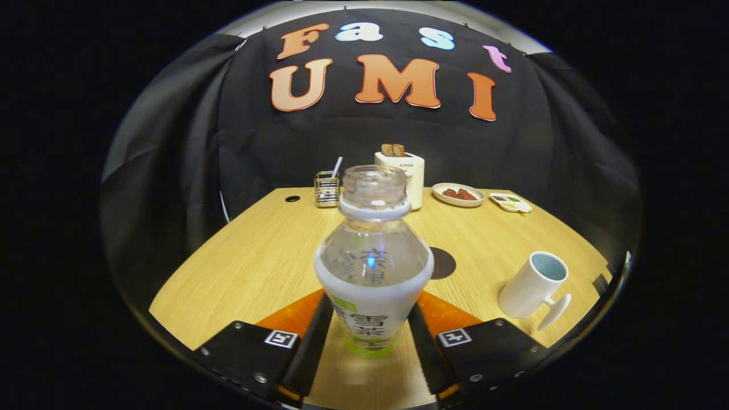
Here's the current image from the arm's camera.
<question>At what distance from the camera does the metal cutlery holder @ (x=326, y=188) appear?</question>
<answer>about 21.7 inches</answer>
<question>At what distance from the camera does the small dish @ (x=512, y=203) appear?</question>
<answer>about 22.5 inches</answer>
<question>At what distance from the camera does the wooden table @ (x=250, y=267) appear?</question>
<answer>about 11.5 inches</answer>
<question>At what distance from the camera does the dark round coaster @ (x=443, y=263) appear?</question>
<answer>about 12.7 inches</answer>
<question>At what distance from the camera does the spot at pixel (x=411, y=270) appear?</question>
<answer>about 3.4 inches</answer>
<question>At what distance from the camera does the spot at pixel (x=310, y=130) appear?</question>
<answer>about 27.0 inches</answer>
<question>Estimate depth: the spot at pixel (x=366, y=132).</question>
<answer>about 27.6 inches</answer>
